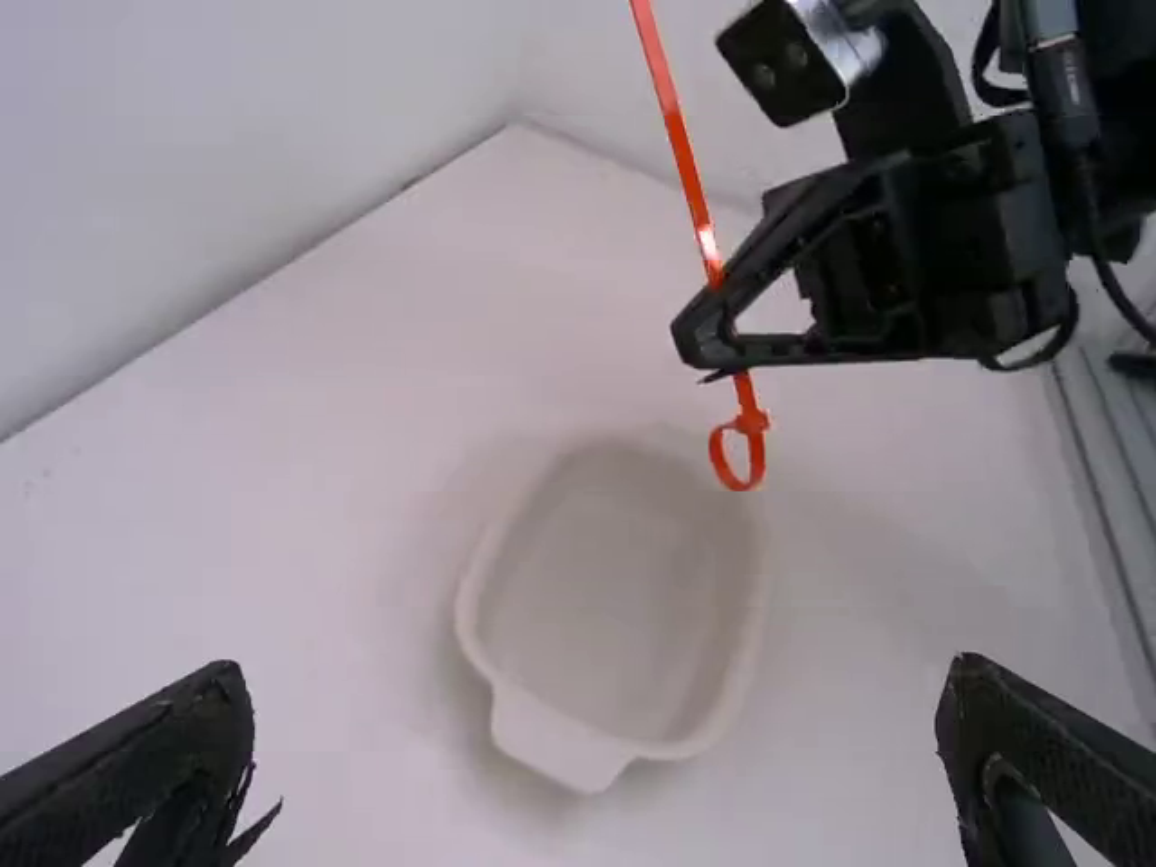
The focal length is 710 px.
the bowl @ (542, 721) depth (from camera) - 29.7 centimetres.
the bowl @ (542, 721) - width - 14.9 centimetres.
